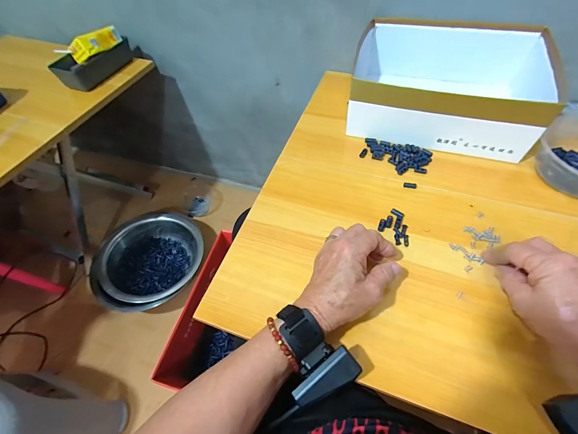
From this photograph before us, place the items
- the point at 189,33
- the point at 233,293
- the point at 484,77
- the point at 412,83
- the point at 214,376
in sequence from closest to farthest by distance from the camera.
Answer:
the point at 214,376
the point at 233,293
the point at 484,77
the point at 412,83
the point at 189,33

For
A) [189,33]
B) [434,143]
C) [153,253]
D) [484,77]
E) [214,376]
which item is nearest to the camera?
[214,376]

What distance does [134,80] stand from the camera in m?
0.74

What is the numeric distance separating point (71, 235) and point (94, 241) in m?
0.08

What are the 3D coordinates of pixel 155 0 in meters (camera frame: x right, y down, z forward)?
(-0.334, -0.542, 0.729)

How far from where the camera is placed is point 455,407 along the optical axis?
0.29 metres

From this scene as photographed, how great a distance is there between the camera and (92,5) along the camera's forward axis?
2.394 ft

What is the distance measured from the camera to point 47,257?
3.319 feet

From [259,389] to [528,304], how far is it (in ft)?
0.90

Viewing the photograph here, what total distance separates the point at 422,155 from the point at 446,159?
0.133 ft

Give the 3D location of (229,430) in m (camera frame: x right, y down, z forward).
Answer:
(-0.053, 0.191, 0.260)

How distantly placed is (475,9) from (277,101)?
47.2cm

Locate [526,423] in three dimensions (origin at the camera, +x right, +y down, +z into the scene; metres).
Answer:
(0.218, 0.190, 0.266)

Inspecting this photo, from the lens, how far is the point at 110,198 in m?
1.17

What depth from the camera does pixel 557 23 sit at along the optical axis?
1.617 feet

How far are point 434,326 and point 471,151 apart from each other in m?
0.30

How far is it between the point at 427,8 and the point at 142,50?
2.449 ft

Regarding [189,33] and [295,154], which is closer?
[295,154]

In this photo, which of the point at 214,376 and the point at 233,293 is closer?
the point at 214,376

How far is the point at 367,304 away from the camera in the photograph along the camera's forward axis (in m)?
0.30

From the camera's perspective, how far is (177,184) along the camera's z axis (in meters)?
1.25

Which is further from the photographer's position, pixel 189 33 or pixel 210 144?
pixel 210 144

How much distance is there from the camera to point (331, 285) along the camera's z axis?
304 millimetres
